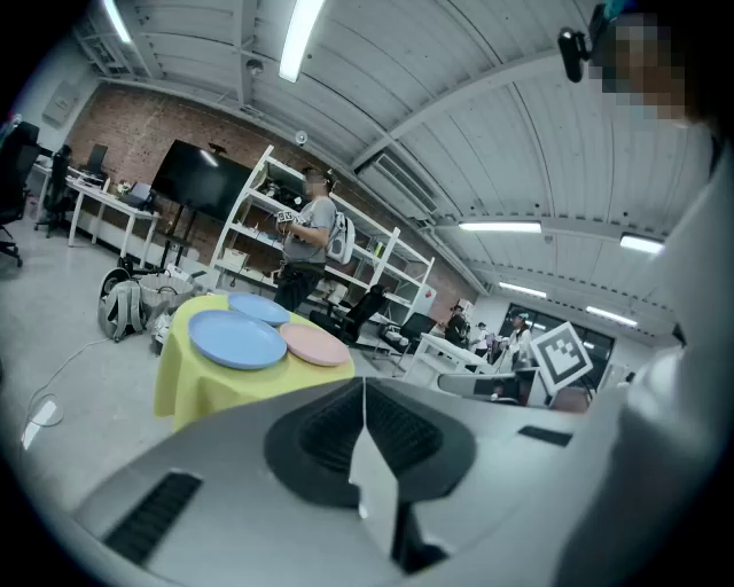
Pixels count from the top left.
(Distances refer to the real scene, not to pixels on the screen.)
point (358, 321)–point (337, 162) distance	2.34m
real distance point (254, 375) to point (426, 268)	3.81m
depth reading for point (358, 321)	1.89m
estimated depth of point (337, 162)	2.23m
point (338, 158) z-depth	2.31m
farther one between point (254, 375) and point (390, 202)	Point (390, 202)
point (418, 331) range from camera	2.46m
